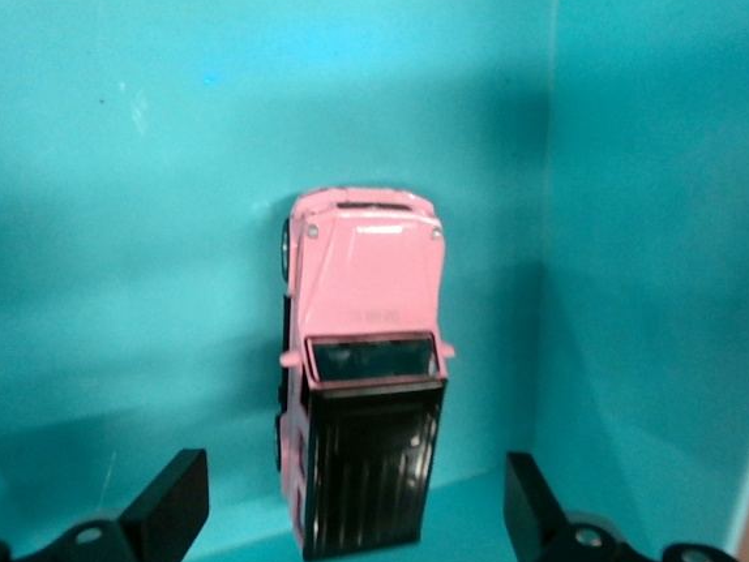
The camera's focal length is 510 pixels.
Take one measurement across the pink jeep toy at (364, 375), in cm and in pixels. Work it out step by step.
Actual size ≈ 12.2 cm
Edges: (358, 551), (372, 189)
Size in pixels = √((372 − 358)² + (551 − 189)²) = 362 px
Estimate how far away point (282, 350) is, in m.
0.19
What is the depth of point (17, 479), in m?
0.18
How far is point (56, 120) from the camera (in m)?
0.14
